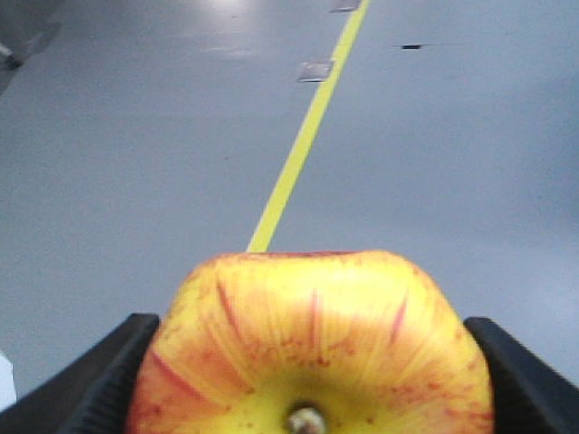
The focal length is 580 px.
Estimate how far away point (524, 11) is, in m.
2.057
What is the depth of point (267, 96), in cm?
209.0
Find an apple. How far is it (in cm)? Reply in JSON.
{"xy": [310, 383], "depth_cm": 9.8}
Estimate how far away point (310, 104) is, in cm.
199.4
